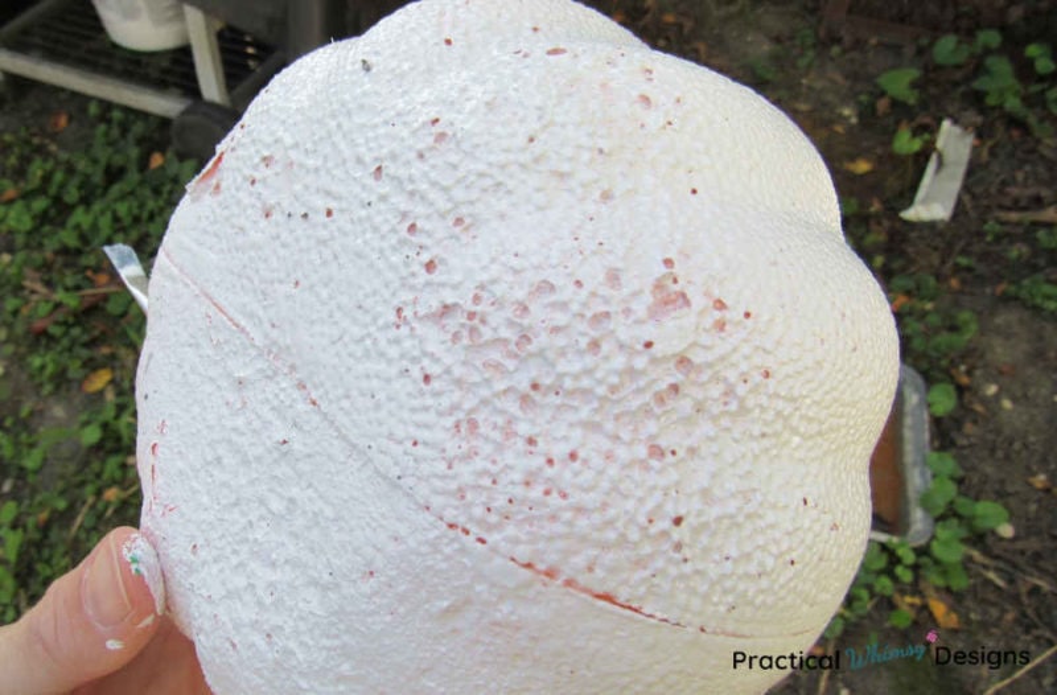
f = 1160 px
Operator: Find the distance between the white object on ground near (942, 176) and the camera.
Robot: 976 mm
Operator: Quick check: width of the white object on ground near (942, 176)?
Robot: 32 mm
